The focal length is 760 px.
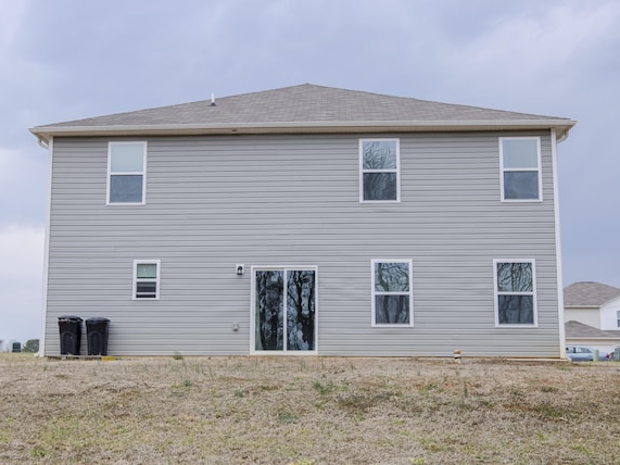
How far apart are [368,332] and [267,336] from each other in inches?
80.0

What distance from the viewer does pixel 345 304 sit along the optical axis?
599 inches

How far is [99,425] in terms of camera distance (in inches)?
307

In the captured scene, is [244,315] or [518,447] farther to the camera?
[244,315]

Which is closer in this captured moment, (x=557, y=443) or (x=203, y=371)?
(x=557, y=443)

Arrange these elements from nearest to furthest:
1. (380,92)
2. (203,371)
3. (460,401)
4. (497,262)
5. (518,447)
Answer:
(518,447), (460,401), (203,371), (497,262), (380,92)

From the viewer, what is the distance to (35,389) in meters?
9.30

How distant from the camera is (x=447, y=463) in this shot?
6627mm

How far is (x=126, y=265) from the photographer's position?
15.4m

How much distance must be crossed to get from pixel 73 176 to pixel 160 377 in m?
6.97

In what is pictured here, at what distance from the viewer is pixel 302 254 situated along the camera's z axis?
1534cm

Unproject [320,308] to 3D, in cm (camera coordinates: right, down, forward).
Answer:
(22, 151, 1521)

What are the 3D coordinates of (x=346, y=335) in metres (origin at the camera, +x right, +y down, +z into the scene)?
(0.74, 2.05, 15.14)

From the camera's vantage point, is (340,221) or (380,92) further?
(380,92)

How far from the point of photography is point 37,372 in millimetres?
11005

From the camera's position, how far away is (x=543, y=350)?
49.1 ft

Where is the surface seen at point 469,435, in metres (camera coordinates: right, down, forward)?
(1.57, 1.99, 7.47)

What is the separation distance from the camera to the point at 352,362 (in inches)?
528

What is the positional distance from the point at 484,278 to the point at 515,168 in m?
2.34

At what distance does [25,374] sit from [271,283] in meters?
5.75

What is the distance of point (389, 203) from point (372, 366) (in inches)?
171

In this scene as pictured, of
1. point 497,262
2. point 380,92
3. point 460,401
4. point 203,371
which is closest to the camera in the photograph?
point 460,401

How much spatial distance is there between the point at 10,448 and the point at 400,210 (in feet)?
32.4
